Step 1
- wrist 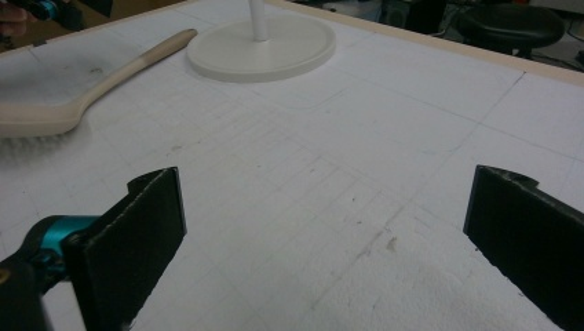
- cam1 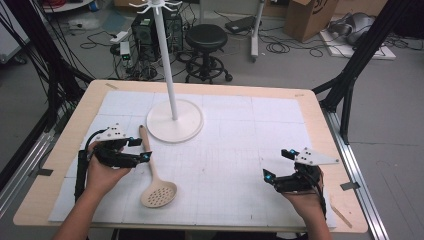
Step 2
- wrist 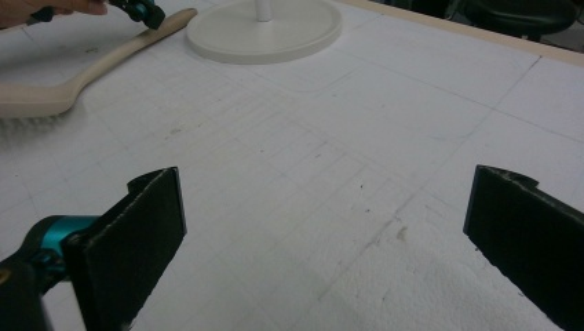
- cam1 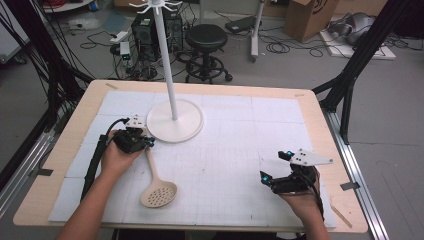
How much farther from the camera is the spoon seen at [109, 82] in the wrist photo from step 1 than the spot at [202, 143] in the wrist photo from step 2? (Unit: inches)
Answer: 4.4 inches.
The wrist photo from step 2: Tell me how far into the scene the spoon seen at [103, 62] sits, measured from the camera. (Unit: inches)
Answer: 13.4 inches.
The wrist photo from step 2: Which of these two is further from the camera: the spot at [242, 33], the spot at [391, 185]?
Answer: The spot at [242, 33].
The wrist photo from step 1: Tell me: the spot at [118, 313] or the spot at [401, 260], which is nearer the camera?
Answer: The spot at [118, 313].
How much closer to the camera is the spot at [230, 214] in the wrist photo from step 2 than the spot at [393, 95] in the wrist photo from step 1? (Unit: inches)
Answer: 4.7 inches.
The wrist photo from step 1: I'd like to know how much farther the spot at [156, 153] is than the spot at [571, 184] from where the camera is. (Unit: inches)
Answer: 2.1 inches.
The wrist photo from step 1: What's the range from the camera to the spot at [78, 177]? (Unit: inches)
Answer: 9.9 inches.
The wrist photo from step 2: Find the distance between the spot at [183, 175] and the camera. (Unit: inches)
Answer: 8.7 inches.
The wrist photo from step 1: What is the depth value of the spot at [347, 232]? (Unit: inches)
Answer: 7.7 inches.
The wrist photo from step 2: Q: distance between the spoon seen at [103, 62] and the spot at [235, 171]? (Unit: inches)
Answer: 9.6 inches.
